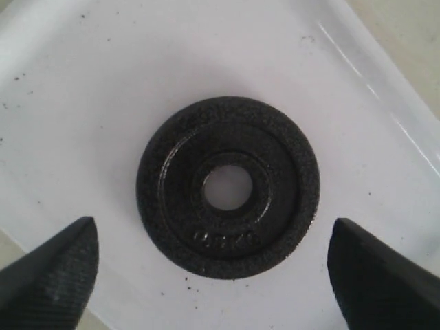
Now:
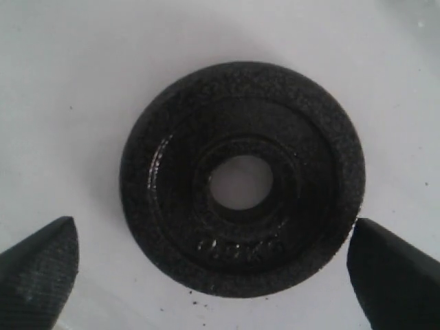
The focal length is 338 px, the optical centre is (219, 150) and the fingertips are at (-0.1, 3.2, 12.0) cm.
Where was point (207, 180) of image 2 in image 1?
[202, 183]
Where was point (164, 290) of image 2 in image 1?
[165, 276]
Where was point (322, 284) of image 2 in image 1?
[289, 269]
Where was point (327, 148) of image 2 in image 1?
[291, 161]
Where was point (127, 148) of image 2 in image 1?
[144, 158]
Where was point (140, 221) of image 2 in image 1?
[151, 214]
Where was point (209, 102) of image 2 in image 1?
[206, 124]
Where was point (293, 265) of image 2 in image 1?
[266, 252]
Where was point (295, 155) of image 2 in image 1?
[268, 167]
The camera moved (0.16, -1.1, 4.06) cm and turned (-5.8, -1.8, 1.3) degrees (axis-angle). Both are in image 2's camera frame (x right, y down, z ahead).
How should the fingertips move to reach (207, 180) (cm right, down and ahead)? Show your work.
Same point in image 1: (202, 183)
Lens distortion: small
Without the rotation = (202, 183) rotated by (5.8, 1.8, -1.3) degrees = (213, 149)
Parallax in y = 149 - 180 = -31 px
Pixels from centre = 149 - 150 = -1 px
Depth = (focal length · move down - pixels from centre · move ahead) / parallax = (338 · (-1.1) - (-1) · 4.06) / (-31) = (-371.8 - (-4.06)) / (-31) = -367.74 / (-31) = 11.9 cm
Right of the camera = (x - centre x) · depth / focal length = (207 - 219) · 11.9 / 338 = -0.4 cm
Down from the camera = (y - centre y) · depth / focal length = (180 - 150) · 11.9 / 338 = 1.1 cm
Offset = (right, down, depth) - fingertips = (-0.4, 1.1, 11.9) - (-0.1, 3.2, 12.0) = (-0.3, -2.1, -0.1) cm
If I closed now, would that point be between the fingertips? no
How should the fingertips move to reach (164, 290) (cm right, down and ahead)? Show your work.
Same point in image 1: (165, 276)
Lens distortion: small
Without the rotation = (165, 276) rotated by (5.8, 1.8, -1.3) degrees = (180, 239)
Parallax in y = 239 - 290 = -51 px
Pixels from centre = 239 - 150 = 89 px
Depth = (focal length · move down - pixels from centre · move ahead) / parallax = (338 · (-1.1) - 89 · 4.06) / (-51) = (-371.8 - 361.34) / (-51) = -733.14 / (-51) = 14.4 cm
Right of the camera = (x - centre x) · depth / focal length = (164 - 219) · 14.4 / 338 = -2.3 cm
Down from the camera = (y - centre y) · depth / focal length = (290 - 150) · 14.4 / 338 = 6.0 cm
Offset = (right, down, depth) - fingertips = (-2.3, 6.0, 14.4) - (-0.1, 3.2, 12.0) = (-2.2, 2.8, 2.4) cm
If I closed now, would that point be between the fingertips? no
